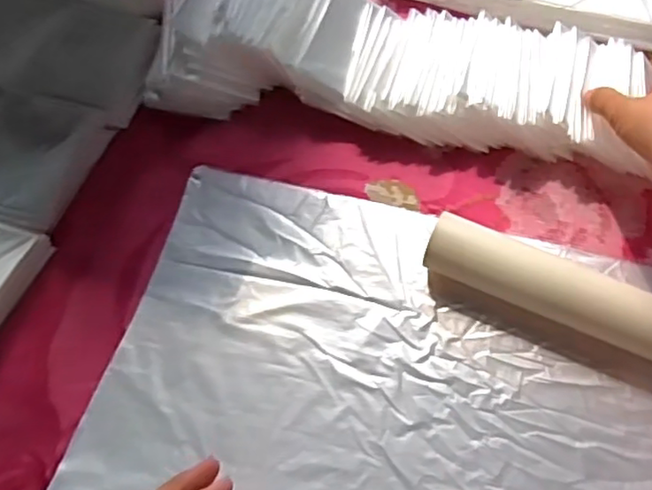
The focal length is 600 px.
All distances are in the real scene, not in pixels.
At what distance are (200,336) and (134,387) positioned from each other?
46 millimetres

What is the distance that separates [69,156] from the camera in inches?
18.09

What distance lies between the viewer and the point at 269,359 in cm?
40.6

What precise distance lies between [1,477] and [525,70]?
406 millimetres

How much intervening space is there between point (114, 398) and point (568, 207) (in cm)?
31.7

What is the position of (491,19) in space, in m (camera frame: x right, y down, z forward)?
(0.125, -0.170, 0.426)

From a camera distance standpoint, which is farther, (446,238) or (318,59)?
(318,59)

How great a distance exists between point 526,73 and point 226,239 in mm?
241

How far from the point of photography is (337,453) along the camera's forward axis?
1.248 ft

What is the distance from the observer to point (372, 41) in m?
0.44

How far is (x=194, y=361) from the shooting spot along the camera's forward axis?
41.3 centimetres

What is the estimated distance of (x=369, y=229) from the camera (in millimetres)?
422

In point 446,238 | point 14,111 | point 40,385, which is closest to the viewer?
point 446,238

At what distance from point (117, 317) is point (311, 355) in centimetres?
12.9

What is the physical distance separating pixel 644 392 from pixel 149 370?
310mm

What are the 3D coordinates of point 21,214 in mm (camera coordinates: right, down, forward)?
(-189, -23, 446)

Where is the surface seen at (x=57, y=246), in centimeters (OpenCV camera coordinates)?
(-16.9, -0.2, 45.3)

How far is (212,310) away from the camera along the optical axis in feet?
1.39

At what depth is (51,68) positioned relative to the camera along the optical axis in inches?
19.32

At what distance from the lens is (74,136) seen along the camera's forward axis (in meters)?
0.46

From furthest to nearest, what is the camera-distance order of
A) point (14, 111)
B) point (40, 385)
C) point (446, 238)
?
point (14, 111) → point (40, 385) → point (446, 238)

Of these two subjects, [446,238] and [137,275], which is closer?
[446,238]
